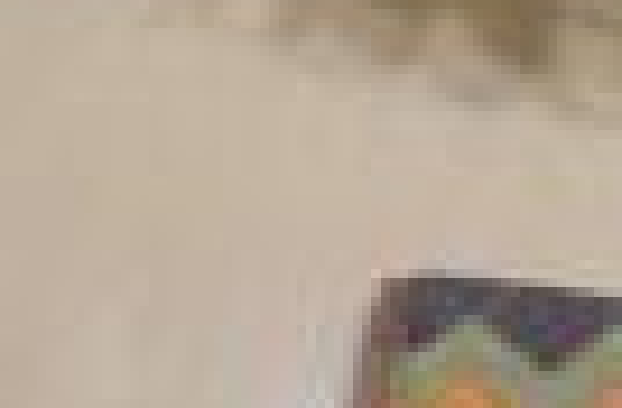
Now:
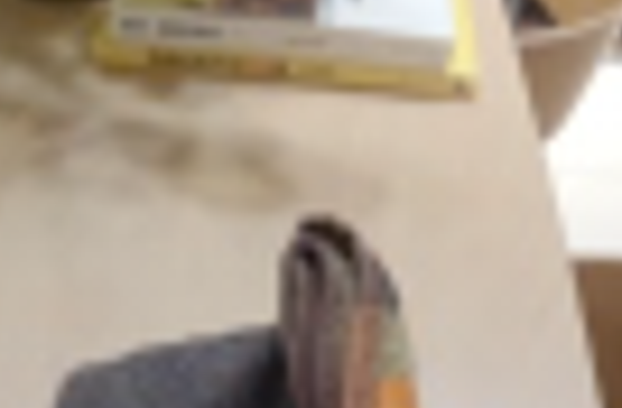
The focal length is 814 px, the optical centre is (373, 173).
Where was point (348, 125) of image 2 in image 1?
out of view
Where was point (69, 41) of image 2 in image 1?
out of view
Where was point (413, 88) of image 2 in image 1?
out of view
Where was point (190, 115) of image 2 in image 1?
out of view
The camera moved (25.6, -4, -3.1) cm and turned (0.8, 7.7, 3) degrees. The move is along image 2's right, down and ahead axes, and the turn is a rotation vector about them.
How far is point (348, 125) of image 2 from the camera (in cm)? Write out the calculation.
Match in image 1: out of view, so can't triangulate
Estimated depth ≈ 46.1 cm
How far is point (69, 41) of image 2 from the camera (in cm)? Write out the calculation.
Match in image 1: out of view, so can't triangulate
Estimated depth ≈ 49.4 cm
